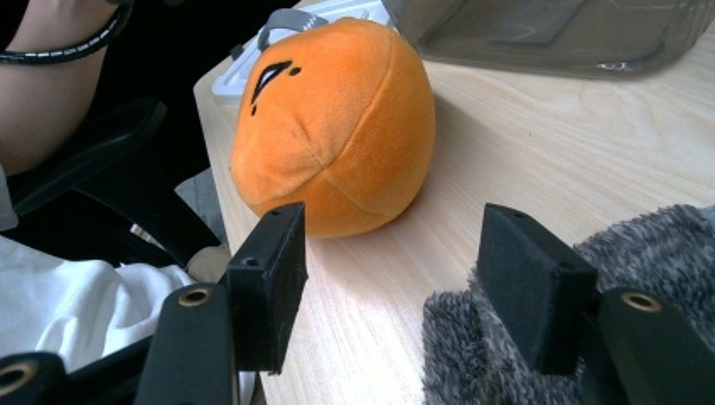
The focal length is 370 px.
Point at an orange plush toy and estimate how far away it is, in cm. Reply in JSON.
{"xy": [338, 118], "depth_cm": 15.7}
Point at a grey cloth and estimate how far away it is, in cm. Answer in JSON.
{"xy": [648, 235], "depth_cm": 12.8}
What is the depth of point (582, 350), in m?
0.069
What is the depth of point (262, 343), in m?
0.072
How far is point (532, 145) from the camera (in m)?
0.208
